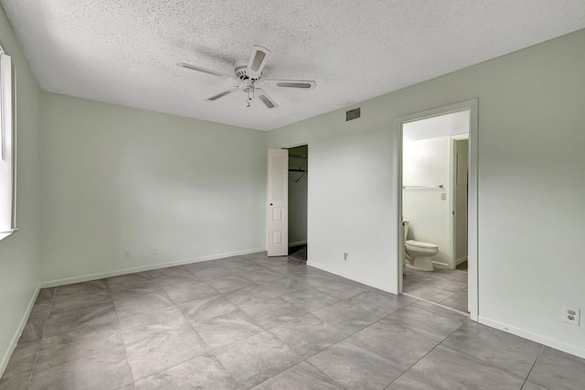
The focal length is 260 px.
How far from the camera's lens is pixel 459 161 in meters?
4.73

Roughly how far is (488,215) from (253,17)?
107 inches

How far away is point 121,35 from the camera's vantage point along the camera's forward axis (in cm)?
215

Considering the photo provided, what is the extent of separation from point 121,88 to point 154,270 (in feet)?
8.95

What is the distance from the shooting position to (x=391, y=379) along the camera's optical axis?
177 cm

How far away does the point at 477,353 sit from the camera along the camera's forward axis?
206cm

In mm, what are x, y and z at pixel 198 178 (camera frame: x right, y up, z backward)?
(-1704, 291, -4684)

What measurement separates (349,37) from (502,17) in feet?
3.59

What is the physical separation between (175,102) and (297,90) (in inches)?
73.4

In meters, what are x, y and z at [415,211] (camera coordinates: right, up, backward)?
(2.40, -0.31, -5.03)

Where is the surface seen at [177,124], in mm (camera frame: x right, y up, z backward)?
(-1979, 1206, -4441)

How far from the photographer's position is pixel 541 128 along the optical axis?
2211 mm

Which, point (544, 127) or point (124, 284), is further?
point (124, 284)

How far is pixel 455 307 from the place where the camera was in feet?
9.48

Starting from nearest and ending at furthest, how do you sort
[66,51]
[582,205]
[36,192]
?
1. [582,205]
2. [66,51]
3. [36,192]

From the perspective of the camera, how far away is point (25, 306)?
2.54 metres

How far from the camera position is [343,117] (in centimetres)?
395

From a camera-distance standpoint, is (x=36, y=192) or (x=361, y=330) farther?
(x=36, y=192)

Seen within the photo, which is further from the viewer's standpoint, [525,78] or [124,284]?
[124,284]

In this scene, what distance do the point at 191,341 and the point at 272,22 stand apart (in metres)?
2.69

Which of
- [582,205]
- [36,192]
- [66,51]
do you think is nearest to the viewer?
[582,205]

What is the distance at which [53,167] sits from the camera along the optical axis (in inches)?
136

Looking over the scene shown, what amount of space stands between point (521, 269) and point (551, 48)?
191 centimetres
